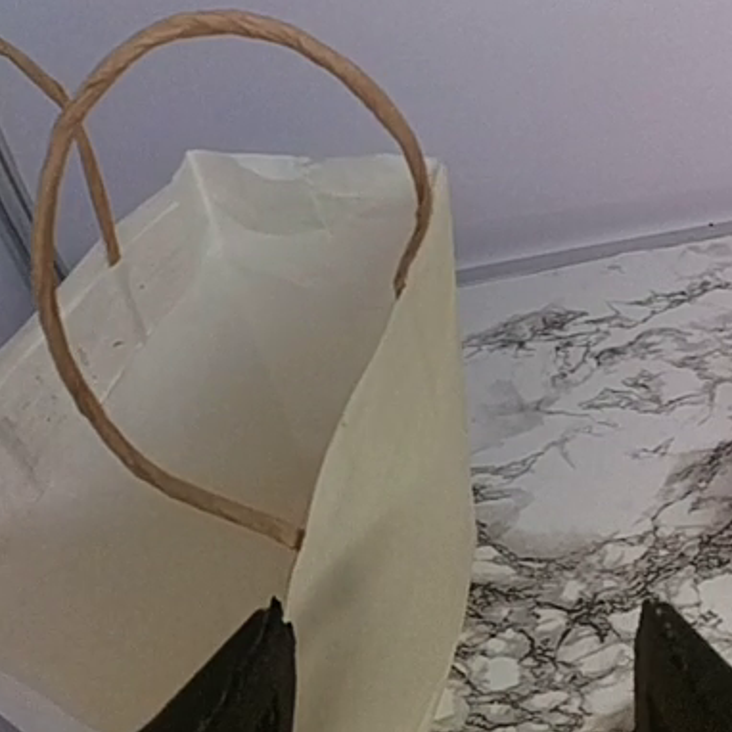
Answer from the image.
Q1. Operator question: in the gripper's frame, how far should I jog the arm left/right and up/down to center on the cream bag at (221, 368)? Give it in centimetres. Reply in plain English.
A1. The in-plane displacement from the gripper axis to the cream bag at (221, 368) amounts to 10.2 centimetres left and 4.7 centimetres down.

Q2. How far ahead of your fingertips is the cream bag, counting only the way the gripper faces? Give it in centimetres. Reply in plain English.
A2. The axial distance from the jaws to the cream bag is 16.4 centimetres.

